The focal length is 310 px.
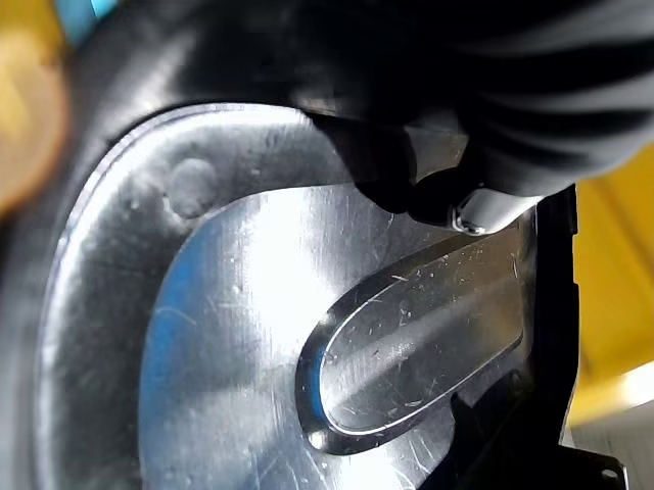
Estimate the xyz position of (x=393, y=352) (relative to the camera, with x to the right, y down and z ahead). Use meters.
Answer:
(0.019, 0.034, 0.105)

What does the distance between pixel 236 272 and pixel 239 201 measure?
0.016m

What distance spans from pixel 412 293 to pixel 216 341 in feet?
0.222

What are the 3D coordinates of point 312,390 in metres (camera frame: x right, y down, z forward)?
(-0.007, 0.038, 0.087)

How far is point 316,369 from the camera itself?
0.087m

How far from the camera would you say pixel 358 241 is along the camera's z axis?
0.093 metres

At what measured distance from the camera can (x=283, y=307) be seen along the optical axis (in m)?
0.079

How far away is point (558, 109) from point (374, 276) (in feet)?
0.198

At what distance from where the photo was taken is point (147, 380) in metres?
0.061

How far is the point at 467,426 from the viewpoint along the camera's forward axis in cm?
14.7

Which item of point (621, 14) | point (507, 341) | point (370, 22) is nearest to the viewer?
point (621, 14)

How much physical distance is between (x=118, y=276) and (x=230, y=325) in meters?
0.024

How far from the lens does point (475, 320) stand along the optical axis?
0.136 meters

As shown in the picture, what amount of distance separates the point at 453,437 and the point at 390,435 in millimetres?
57

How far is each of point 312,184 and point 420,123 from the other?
4.2 centimetres

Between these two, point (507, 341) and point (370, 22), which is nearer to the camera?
point (370, 22)

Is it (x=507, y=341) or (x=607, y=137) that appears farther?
(x=507, y=341)

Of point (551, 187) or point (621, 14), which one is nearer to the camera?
point (621, 14)

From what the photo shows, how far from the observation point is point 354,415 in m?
0.097

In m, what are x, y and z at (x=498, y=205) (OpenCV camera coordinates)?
(0.045, -0.013, 0.086)

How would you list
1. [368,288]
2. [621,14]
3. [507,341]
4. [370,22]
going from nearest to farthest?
[621,14]
[370,22]
[368,288]
[507,341]

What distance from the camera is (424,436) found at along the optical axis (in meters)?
0.122

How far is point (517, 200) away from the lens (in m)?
0.083
